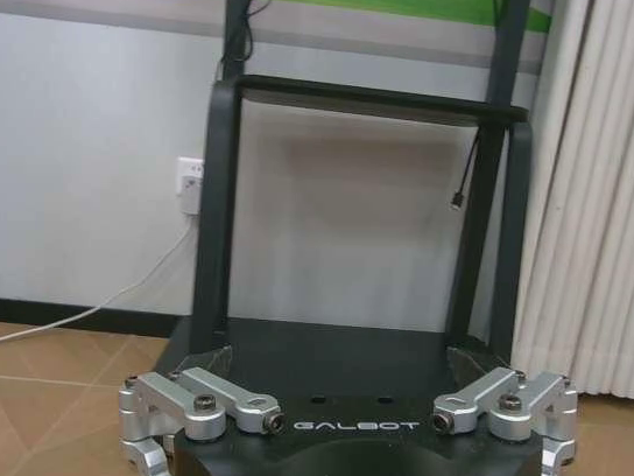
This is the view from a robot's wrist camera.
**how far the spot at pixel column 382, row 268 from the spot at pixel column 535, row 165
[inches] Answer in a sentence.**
The direct distance between the spot at pixel column 382, row 268 and the spot at pixel column 535, row 165 works out to 15.7in.

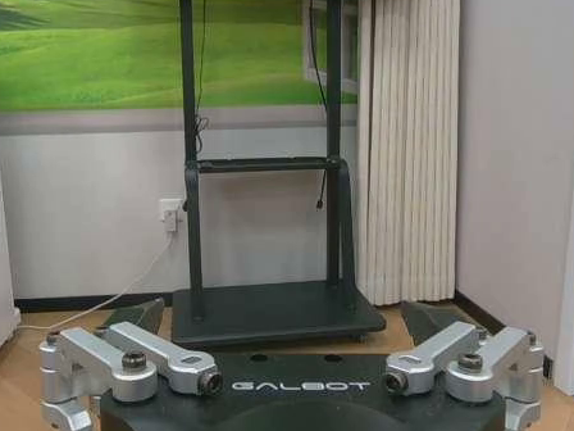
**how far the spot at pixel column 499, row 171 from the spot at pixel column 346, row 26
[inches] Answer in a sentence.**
The direct distance between the spot at pixel column 499, row 171 and the spot at pixel column 346, row 26 works out to 29.6in.

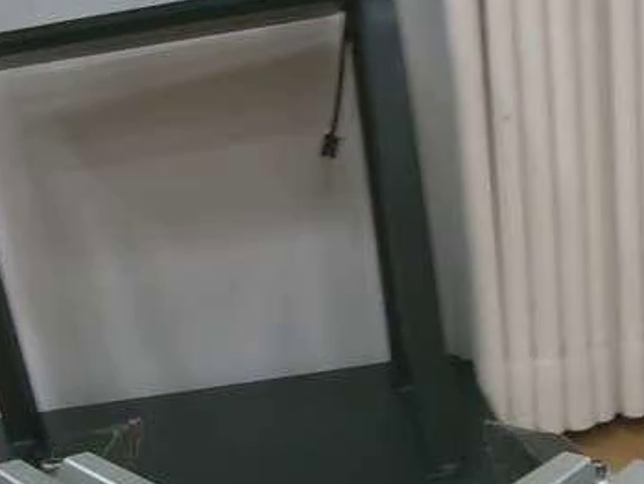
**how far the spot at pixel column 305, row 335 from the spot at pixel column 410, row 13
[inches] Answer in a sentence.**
The direct distance between the spot at pixel column 305, row 335 and the spot at pixel column 410, row 13 works out to 18.3in.

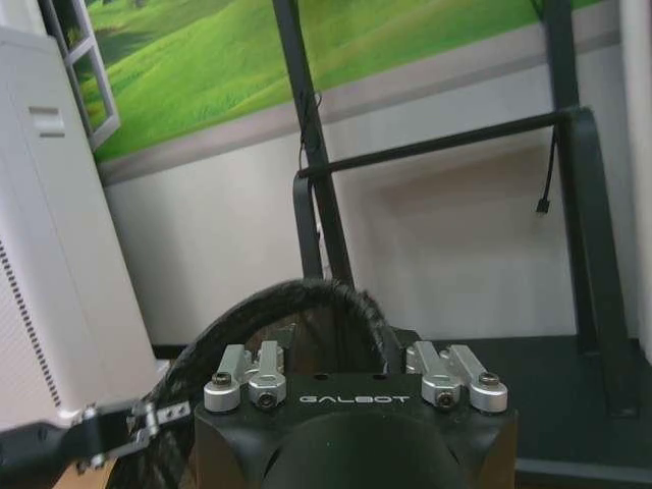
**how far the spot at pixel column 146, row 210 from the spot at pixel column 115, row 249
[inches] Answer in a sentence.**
The direct distance between the spot at pixel column 146, row 210 and the spot at pixel column 115, row 249 works out to 11.8in.

